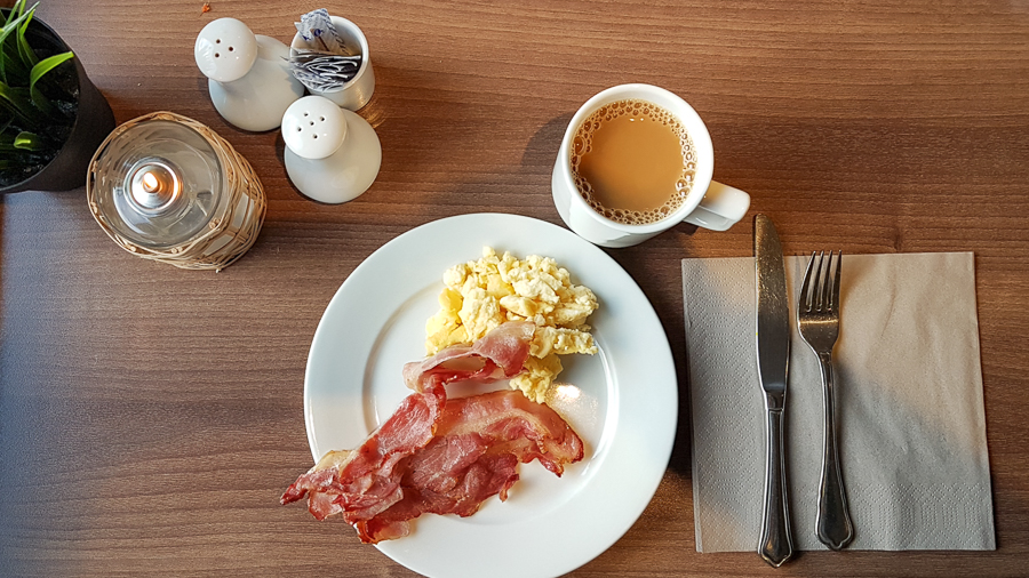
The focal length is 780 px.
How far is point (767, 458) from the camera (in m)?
0.504
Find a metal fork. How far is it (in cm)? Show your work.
Position in the image: (822, 345)
Edge pixels: (818, 254), (836, 548)
Size in the image = √((836 - 818)² + (548 - 254)²) = 295 px
Actual size ≈ 19.4 cm
Depth = focal length × actual size / size in the image = 780 × 19.4 / 295 = 51.3 cm
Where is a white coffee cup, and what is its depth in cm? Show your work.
Position in the image: (692, 210)
Edge pixels: (555, 171), (749, 197)
Size in the image = √((749 - 555)² + (197 - 171)²) = 196 px
Actual size ≈ 11.6 cm
Depth = focal length × actual size / size in the image = 780 × 11.6 / 196 = 46.2 cm
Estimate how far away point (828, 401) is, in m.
0.504
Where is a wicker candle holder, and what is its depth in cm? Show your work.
Position in the image: (175, 192)
Edge pixels: (95, 155), (257, 231)
Size in the image = √((257 - 95)² + (231 - 155)²) = 179 px
Actual size ≈ 10.8 cm
Depth = focal length × actual size / size in the image = 780 × 10.8 / 179 = 47.1 cm
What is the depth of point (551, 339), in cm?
47.7
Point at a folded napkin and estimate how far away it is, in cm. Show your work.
Position in the image: (875, 406)
Edge pixels: (690, 376), (984, 431)
Size in the image = √((984 - 690)² + (431 - 376)²) = 299 px
Actual size ≈ 19.8 cm
Depth = focal length × actual size / size in the image = 780 × 19.8 / 299 = 51.7 cm
